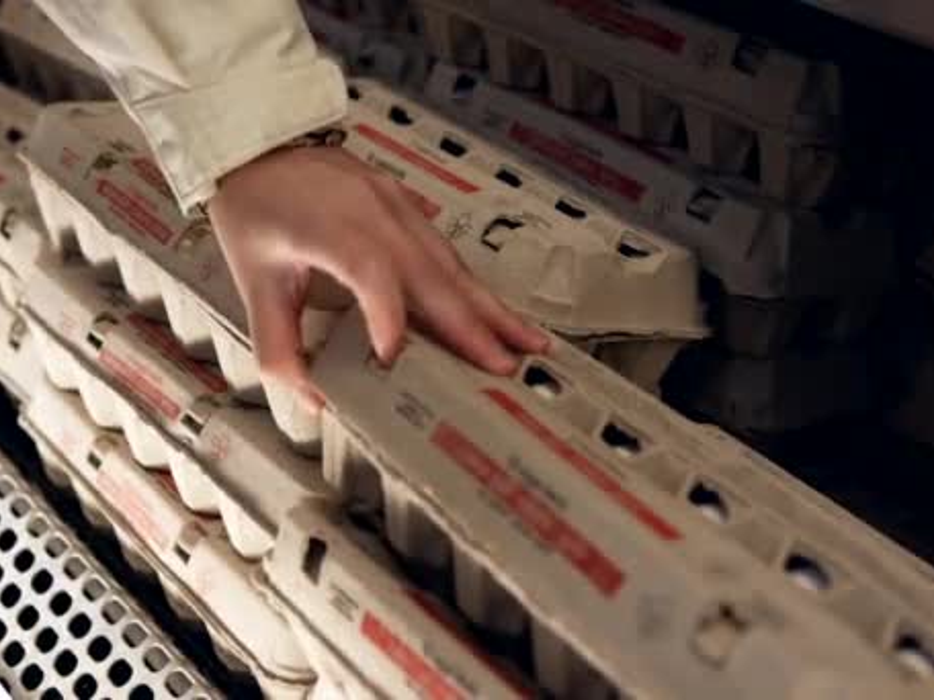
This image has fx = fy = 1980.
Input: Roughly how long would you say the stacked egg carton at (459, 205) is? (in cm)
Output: 29.9 cm
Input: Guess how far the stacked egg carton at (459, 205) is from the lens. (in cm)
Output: 89.7 cm
